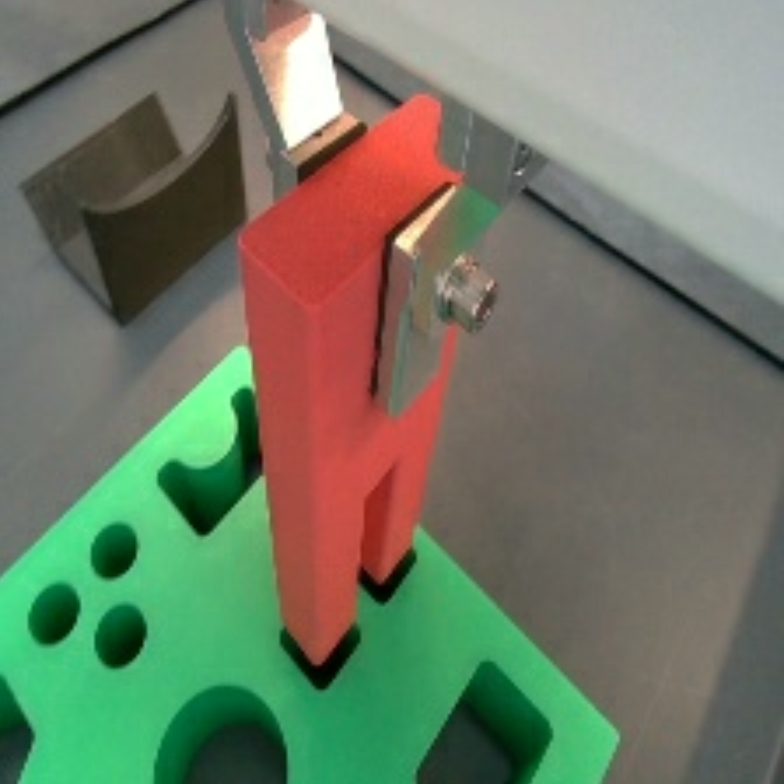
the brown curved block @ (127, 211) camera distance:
33.7 cm.
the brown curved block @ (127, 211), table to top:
6.7 cm.
